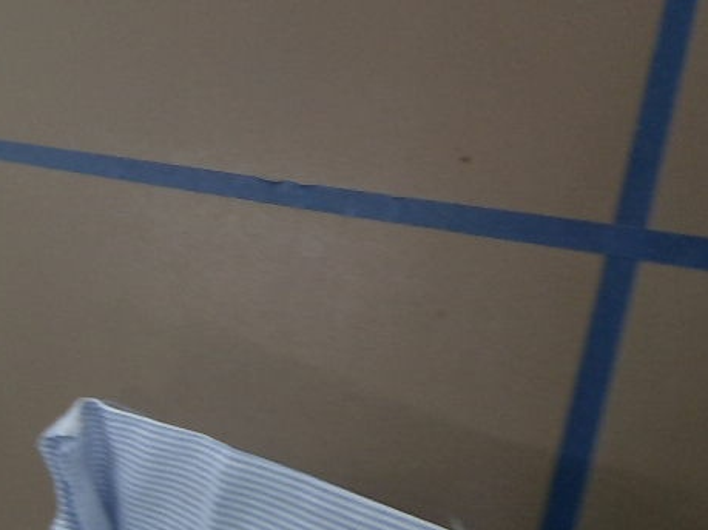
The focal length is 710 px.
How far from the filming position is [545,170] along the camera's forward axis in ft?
0.787

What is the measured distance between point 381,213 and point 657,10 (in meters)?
0.111

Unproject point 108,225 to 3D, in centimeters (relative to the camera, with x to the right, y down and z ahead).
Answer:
(-10.6, -1.7, 30.6)

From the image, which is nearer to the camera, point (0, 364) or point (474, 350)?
point (474, 350)

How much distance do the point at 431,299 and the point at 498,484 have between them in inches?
2.52

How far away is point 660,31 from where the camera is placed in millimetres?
236

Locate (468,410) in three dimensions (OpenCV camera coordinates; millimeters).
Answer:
(37, 47, 231)

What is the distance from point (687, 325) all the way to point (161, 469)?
180 mm

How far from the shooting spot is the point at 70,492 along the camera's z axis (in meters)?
0.274

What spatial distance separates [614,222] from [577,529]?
9.4cm

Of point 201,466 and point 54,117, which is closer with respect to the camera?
point 201,466

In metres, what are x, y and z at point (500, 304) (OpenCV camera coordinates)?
(0.048, 0.013, 0.235)

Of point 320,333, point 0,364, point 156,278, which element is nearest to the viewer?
point 320,333

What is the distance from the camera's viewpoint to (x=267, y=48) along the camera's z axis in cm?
29.5

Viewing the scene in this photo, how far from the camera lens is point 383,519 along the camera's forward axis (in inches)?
8.52

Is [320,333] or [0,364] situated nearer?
[320,333]

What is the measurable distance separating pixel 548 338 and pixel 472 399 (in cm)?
3.1

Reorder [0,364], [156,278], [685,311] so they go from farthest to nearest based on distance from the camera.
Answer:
1. [0,364]
2. [156,278]
3. [685,311]

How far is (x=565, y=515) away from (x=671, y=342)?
0.060 m

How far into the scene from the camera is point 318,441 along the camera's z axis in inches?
9.74

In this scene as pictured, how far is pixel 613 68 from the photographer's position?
0.239m

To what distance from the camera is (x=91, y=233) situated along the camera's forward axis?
1.012 ft

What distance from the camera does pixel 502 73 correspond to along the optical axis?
0.253 metres
